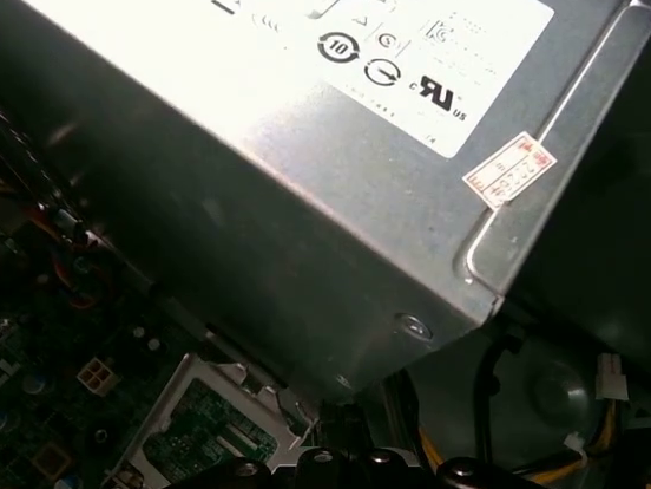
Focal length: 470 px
Operator: I need to know: is the spot at <558, 397> nearer the camera than the white label @ <407, 37> is? Answer in JSON.
Robot: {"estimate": false}
Operator: Determine the distance from the spot at <129, 149> to the spot at <275, 4>. (in millimetres) Answer in JSON.
Robot: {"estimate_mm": 41}
Operator: As seen in the photo, which lies farther from the camera: the spot at <431, 207> or the spot at <122, 442>? Answer in JSON.
Robot: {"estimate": "spot at <122, 442>"}
Operator: What depth does the camera see the spot at <275, 4> at, in millimetres? Answer in JSON.
Robot: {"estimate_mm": 77}
Operator: Can you tell if the spot at <603, 364> is closer to the camera than the spot at <388, 39>? Answer in JSON.
Robot: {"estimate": false}
Operator: Estimate how far from the lens the spot at <129, 149> is. (in millimetres) Answer in JSON.
Robot: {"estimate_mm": 93}
